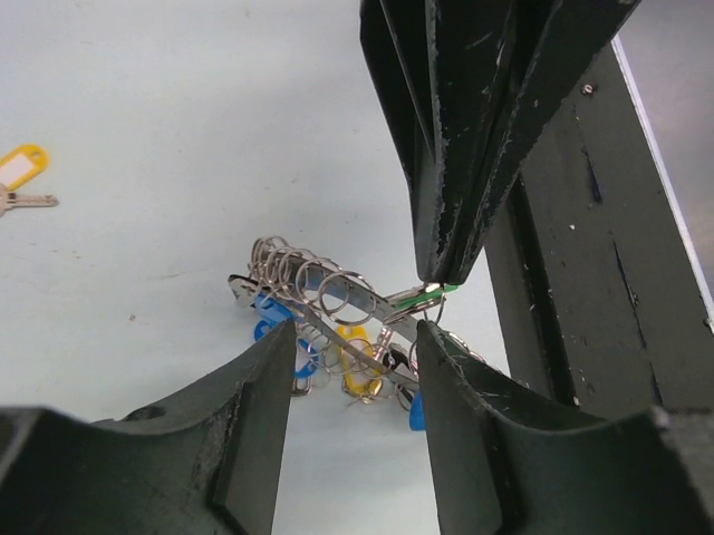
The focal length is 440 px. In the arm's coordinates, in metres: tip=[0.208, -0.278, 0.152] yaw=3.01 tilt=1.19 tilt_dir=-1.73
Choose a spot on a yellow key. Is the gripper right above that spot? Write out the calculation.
Yellow key: at (20, 178)
Where the gripper would land: (340, 365)
Error right in the image ≈ -0.227 m
Error up in the image ≈ 0.126 m
Image right, in the arm's axes = (cos(yaw), sin(yaw)) = (cos(3.01), sin(3.01)) = (-0.991, 0.131)
Image up, in the arm's axes = (-sin(yaw), cos(yaw)) = (-0.131, -0.991)
Move = error right × image right + error up × image up = -0.227 × (-0.991, 0.131) + 0.126 × (-0.131, -0.991) = (0.208, -0.155) m
Target = tip + move = (0.208, -0.278) + (0.208, -0.155) = (0.416, -0.433) m
Distance to move = √(0.208² + (-0.155)²) = 0.259 m
Lined up (within 0.02 m)? 0.259 ≥ 0.02, so no
